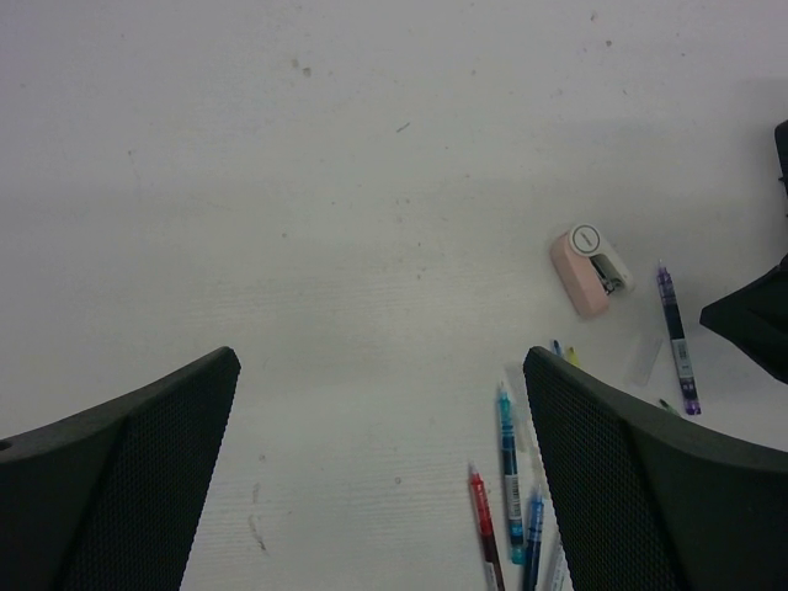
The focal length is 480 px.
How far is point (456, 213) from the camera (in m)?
0.365
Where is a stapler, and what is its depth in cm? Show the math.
Position in the image: (592, 271)
Edge pixels: (565, 234), (609, 299)
Span in the image = sqrt((609 - 565)**2 + (299 - 234)**2) = 78 px
Actual span ~ 5.7 cm
Distance = focal length * actual span / span in the image = 480 * 5.7 / 78 = 35.1 cm
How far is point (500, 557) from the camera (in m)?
0.328
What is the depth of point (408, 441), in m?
0.333
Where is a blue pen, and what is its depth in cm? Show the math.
Position in the image: (507, 431)
Edge pixels: (502, 384), (519, 563)
Span in the image = sqrt((519 - 502)**2 + (563 - 384)**2) = 180 px
Actual span ~ 12.2 cm
Distance = focal length * actual span / span in the image = 480 * 12.2 / 180 = 32.5 cm
